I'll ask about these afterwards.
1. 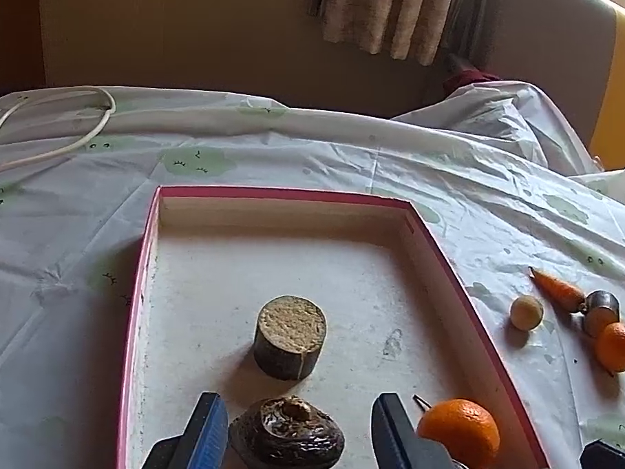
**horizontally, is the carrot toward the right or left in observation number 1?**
right

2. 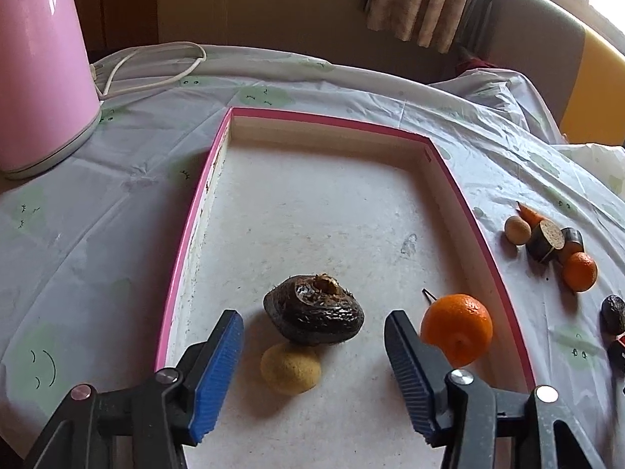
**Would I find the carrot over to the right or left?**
right

